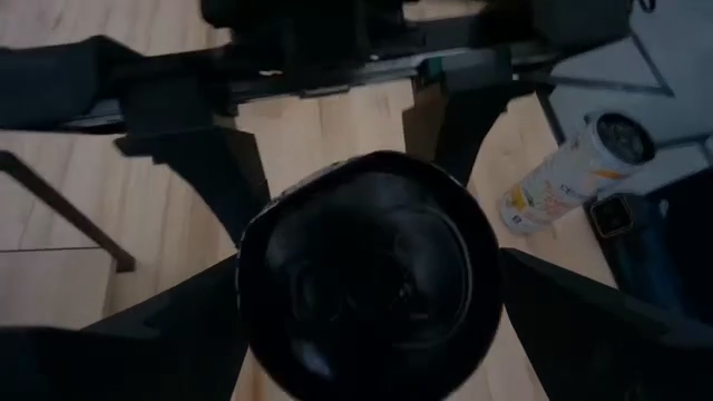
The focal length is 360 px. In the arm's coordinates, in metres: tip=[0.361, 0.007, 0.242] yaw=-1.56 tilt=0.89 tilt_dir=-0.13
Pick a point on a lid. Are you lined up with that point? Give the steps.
Lid: pixel (368, 277)
Going straight down, the gripper lands at: (392, 266)
Error right in the picture ≈ -0.013 m
Error up in the picture ≈ -0.014 m
Picture right, in the arm's axes = (cos(yaw), sin(yaw)) = (cos(-1.56), sin(-1.56)) = (0.011, -1.000)
Picture up, in the arm's axes = (-sin(yaw), cos(yaw)) = (1.000, 0.011)
Move = error right × picture right + error up × picture up = -0.013 × (0.011, -1.000) + (-0.014) × (1.000, 0.011) = (-0.014, 0.013) m
Target = tip + move = (0.361, 0.007) + (-0.014, 0.013) = (0.347, 0.020) m
Length of the move = √((-0.014)² + 0.013²) = 0.019 m
Lined up (within 0.02 m)? 0.019 < 0.02, so yes
